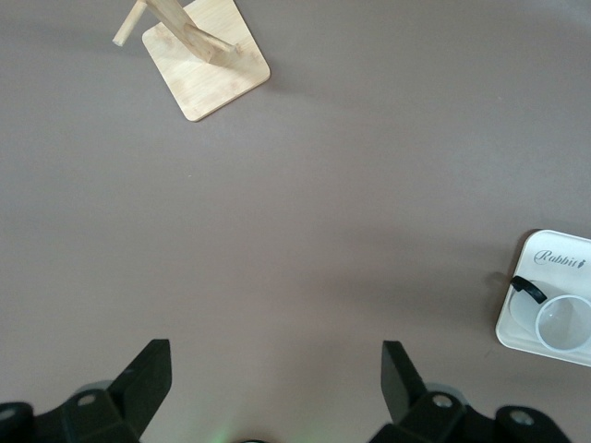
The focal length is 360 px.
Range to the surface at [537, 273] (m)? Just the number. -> 0.626
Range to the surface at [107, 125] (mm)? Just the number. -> 613
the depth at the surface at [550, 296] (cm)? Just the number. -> 63.1
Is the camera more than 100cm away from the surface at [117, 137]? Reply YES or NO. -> NO
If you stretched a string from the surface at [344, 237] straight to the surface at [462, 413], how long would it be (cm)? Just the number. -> 53.1
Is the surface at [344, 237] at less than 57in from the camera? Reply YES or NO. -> YES
